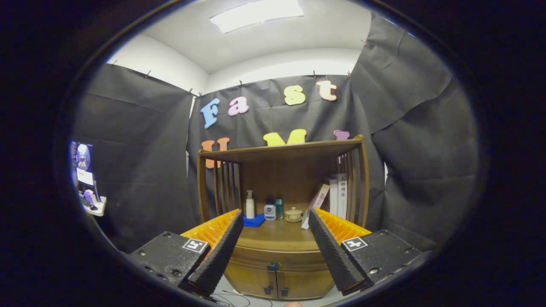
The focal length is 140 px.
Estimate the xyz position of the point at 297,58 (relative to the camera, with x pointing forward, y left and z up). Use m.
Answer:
(1.575, -0.320, 1.723)

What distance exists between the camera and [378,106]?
0.729m

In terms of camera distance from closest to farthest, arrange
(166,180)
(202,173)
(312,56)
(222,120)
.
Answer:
1. (202,173)
2. (166,180)
3. (222,120)
4. (312,56)

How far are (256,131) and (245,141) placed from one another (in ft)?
0.416

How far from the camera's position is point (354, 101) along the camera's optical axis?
971 millimetres

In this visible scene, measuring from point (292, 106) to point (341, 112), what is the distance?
0.416 m

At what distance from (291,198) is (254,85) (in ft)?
4.320

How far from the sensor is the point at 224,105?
1.311 metres

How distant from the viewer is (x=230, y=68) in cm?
195.5

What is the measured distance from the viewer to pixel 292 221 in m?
0.606

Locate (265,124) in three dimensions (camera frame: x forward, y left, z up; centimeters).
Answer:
(113.9, 9.6, 30.2)

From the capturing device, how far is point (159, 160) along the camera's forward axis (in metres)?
0.878

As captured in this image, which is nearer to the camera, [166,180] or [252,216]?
[252,216]

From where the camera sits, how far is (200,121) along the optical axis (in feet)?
4.323

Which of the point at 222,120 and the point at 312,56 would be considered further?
the point at 312,56

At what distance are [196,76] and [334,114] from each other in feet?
8.508

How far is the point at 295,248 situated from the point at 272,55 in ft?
8.977

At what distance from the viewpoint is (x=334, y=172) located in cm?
66.6

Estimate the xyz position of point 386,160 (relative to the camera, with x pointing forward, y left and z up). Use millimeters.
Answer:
(751, -787, -36)

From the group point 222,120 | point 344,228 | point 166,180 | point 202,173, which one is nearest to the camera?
point 344,228

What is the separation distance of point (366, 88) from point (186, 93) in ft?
6.418

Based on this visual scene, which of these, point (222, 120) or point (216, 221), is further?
point (222, 120)

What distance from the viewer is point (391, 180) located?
0.699 m
